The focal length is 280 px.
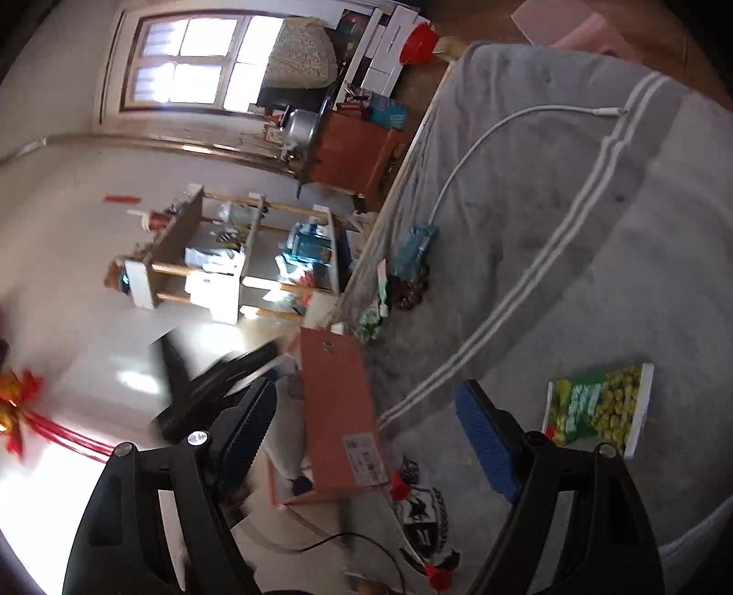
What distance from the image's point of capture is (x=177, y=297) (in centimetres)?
79.3

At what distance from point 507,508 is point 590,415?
13.4cm

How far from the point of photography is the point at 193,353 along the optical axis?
736 millimetres

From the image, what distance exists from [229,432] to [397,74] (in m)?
2.28

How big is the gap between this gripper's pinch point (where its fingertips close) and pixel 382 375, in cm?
33.2

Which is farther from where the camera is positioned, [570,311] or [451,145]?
[451,145]

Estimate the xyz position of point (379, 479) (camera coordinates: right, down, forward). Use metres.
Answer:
(0.027, 0.272, 0.366)

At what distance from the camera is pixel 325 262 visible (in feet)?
3.36

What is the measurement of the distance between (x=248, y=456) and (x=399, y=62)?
2169 mm

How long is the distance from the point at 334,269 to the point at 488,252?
0.72 metres

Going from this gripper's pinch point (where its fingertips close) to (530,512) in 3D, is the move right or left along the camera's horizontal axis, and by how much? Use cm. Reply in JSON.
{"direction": "right", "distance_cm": 3.9}

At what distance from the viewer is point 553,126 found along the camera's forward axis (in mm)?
177

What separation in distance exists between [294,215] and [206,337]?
799 mm

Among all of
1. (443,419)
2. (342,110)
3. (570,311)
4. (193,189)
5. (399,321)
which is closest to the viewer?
(570,311)

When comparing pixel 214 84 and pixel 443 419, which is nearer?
pixel 443 419

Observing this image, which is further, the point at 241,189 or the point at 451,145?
the point at 241,189

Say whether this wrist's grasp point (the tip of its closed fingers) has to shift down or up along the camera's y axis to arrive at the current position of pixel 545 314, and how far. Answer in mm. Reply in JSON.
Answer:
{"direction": "up", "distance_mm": 26}

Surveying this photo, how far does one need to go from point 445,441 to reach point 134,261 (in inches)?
35.24

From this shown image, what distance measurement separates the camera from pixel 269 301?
0.93 metres

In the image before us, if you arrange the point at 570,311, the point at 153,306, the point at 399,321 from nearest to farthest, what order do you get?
the point at 570,311
the point at 399,321
the point at 153,306

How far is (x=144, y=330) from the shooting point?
70.7cm

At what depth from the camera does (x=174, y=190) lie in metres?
1.28

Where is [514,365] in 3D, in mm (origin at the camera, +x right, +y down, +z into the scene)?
(137, 57, 220)

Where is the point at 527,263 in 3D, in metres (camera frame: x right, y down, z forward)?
(0.149, -0.034, 0.219)

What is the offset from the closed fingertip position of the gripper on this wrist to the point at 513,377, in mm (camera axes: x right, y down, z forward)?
(135, 31, 89)

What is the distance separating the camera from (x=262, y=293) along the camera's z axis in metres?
0.93

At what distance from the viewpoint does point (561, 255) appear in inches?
7.23
